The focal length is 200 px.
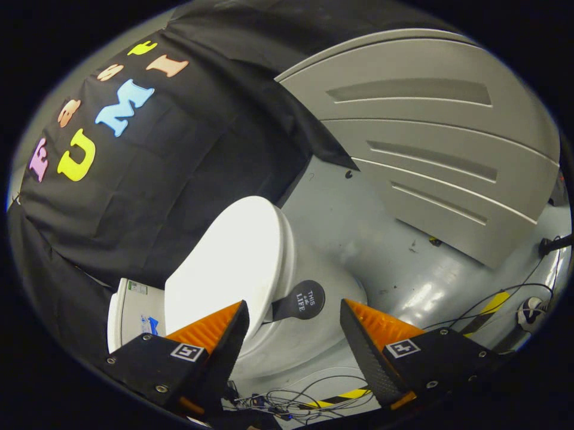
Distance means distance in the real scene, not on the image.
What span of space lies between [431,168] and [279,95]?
1.026m

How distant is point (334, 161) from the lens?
0.878m

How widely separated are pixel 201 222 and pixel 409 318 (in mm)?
1068

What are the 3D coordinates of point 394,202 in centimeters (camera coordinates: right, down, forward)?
(25.2, -3.7, 41.1)

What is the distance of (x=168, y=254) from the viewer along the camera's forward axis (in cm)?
98.9

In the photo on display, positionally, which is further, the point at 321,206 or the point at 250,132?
the point at 250,132

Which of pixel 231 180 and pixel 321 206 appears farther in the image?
pixel 231 180

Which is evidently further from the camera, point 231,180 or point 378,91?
point 231,180

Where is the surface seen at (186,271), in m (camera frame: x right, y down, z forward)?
(-0.237, 0.148, 0.399)

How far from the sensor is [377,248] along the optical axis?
1.705 feet

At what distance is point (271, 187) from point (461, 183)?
40.66 inches

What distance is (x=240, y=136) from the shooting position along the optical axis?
38.71 inches

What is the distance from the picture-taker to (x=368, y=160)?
1.114ft

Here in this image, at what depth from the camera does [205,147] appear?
3.032 feet

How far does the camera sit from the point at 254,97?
0.921m

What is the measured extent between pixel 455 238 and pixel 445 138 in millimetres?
285

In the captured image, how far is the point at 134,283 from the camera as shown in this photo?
1.332 ft
